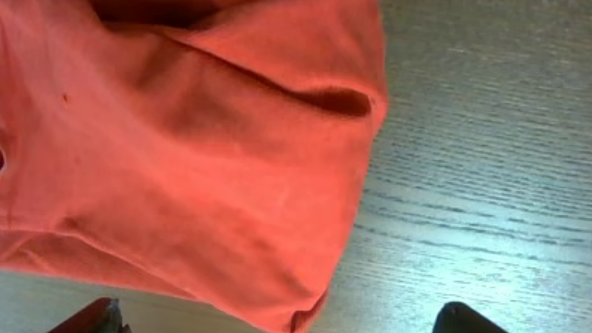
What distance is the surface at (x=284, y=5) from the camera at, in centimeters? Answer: I'd estimate 16.2 centimeters.
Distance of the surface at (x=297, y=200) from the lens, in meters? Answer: It's 0.190 meters away.
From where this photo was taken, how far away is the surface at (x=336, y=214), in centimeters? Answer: 19.7 centimeters, roughly.
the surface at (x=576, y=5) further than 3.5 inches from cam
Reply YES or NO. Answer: YES
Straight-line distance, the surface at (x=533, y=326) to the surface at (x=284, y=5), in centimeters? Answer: Around 21.0 centimeters.
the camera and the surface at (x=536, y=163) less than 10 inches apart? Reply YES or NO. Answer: YES
